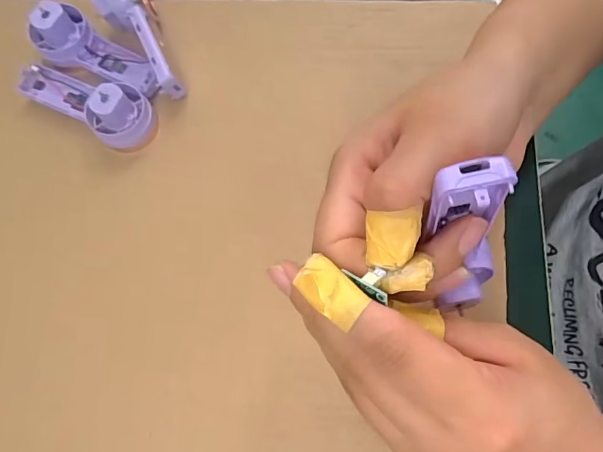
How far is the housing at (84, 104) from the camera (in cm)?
29.6
